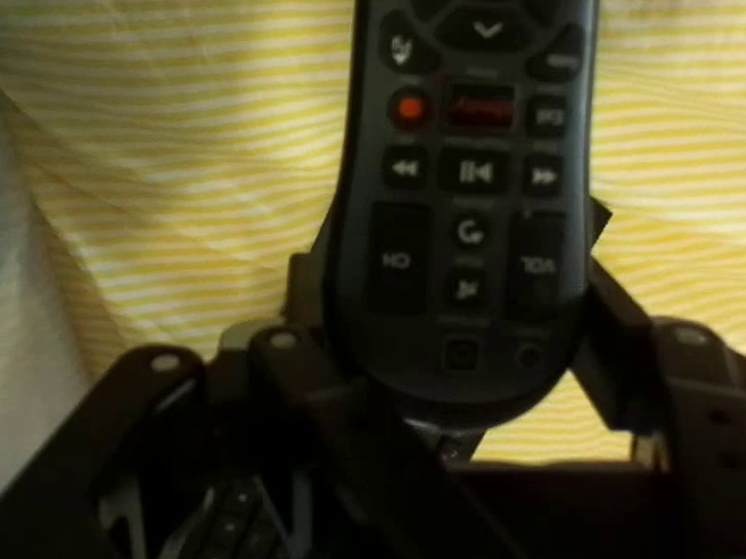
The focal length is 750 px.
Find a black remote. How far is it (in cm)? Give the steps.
Location: (461, 241)
Endpoints: (349, 111), (588, 132)
Apparent span = √((588 − 349)² + (132 − 111)²) = 240 px
Real span ≈ 4.3 cm
Distance = focal length × real span / apparent span = 750 × 4.3 / 240 = 13.4 cm
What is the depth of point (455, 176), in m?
0.136
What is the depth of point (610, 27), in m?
0.329
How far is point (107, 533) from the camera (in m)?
0.086
